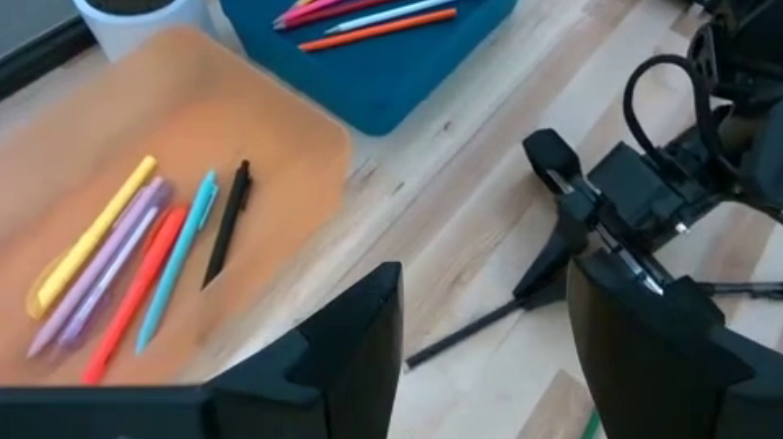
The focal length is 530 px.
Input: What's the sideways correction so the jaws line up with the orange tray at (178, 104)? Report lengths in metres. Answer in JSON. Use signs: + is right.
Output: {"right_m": -0.230}
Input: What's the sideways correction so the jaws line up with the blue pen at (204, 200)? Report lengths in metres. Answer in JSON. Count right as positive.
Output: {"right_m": -0.188}
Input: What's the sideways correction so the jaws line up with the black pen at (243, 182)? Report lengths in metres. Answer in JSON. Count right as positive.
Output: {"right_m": -0.163}
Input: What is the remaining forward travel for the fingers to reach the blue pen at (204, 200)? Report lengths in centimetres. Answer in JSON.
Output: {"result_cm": 27.9}
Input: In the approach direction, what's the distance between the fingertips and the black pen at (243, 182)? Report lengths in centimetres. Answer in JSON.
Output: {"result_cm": 29.6}
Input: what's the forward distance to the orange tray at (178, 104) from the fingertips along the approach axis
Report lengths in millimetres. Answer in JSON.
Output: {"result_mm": 348}
